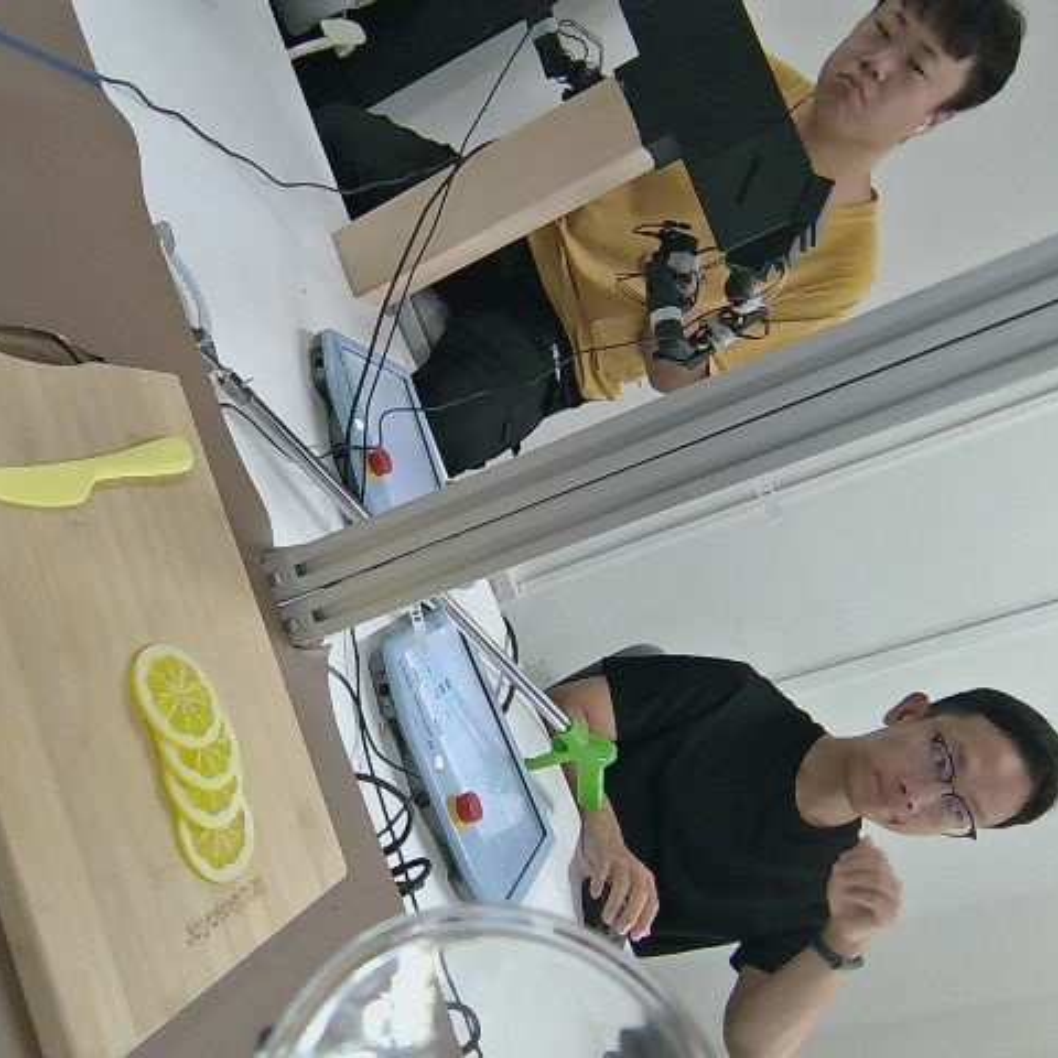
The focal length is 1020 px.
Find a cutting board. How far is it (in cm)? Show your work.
Pixel: (56, 596)
Edges: (0, 356), (203, 988)
Size in the image = √((203 − 0)² + (988 − 356)²) = 664 px
Real size ≈ 32.3 cm
Depth = focal length × real size ÷ size in the image = 1020 × 32.3 ÷ 664 = 49.6 cm
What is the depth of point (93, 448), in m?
0.551
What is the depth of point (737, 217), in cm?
113.0
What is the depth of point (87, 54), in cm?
73.3
